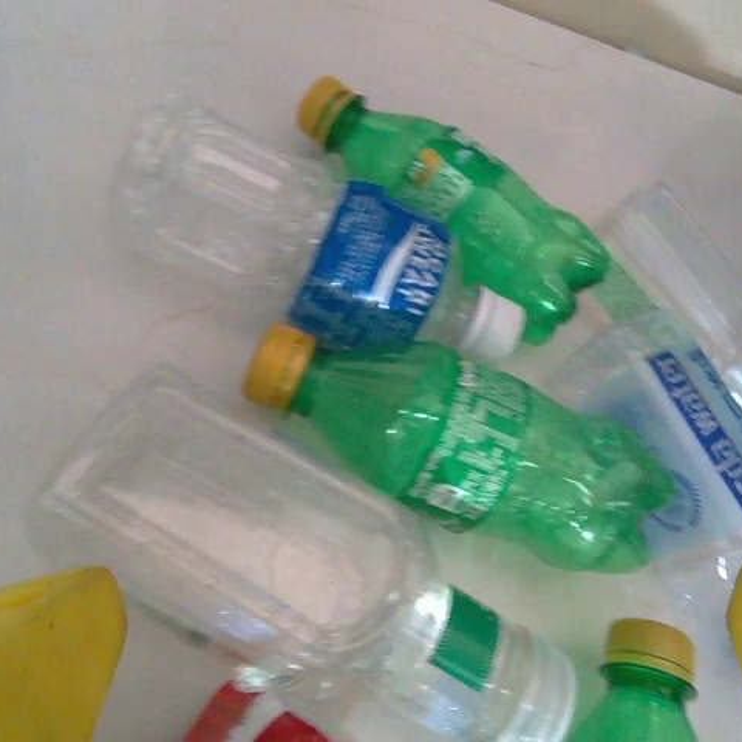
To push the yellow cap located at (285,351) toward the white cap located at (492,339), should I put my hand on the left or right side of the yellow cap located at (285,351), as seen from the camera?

left

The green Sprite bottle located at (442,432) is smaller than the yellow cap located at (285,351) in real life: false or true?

false

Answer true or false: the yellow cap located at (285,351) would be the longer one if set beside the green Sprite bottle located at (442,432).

false

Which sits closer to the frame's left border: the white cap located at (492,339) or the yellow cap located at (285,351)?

the yellow cap

